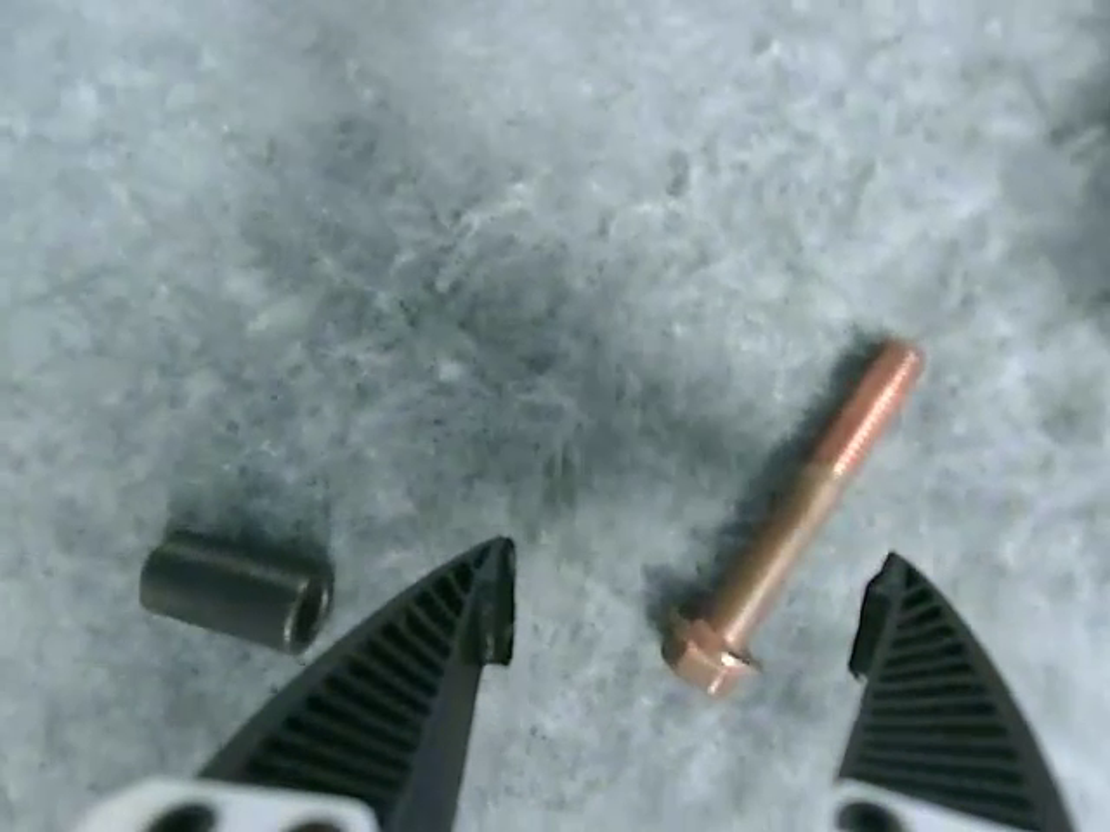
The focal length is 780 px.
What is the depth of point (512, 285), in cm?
16.2
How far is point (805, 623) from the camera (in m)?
0.151
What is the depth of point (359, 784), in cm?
7.8
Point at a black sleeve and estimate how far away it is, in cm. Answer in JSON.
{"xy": [240, 590], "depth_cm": 15.3}
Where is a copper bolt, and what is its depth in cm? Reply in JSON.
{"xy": [788, 522], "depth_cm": 14.6}
